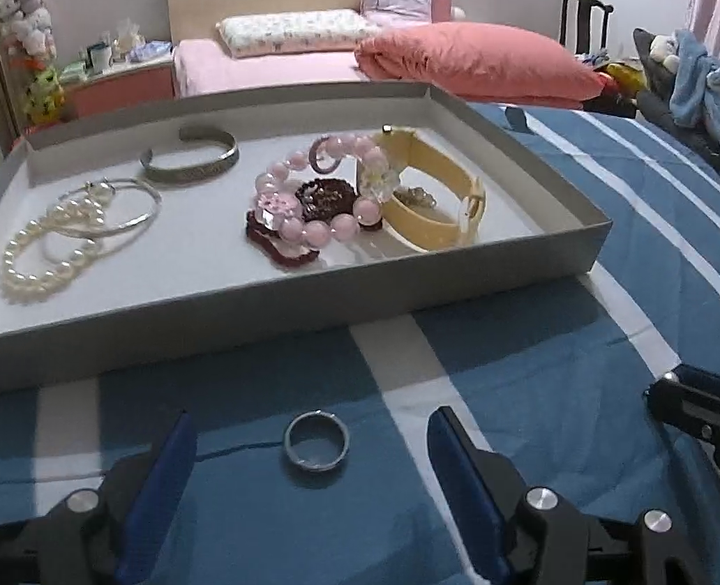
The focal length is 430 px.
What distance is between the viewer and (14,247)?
17.9cm

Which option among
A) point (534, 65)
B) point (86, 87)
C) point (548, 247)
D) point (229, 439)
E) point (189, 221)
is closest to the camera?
point (229, 439)

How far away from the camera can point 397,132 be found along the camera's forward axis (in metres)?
0.22

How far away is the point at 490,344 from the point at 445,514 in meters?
0.08

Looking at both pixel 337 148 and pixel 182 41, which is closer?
pixel 337 148

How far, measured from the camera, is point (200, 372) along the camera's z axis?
0.15 m

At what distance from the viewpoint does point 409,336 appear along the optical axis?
6.80 inches

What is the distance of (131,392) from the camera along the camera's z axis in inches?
5.50

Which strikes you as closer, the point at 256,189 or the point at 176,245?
the point at 176,245

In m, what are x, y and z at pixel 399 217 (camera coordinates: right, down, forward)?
(0.019, -0.036, 0.206)

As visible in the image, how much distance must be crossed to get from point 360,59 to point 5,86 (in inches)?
65.10

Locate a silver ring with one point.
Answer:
[317,441]

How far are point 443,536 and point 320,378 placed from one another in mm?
71

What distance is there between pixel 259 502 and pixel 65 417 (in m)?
0.08

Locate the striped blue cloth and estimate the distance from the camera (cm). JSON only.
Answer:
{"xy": [560, 344], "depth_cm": 17.7}

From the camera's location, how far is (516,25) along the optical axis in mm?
2294

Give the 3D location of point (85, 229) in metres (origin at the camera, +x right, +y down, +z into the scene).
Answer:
(-0.150, -0.037, 0.199)

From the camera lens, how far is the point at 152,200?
22.6 cm

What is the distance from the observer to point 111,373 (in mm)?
143
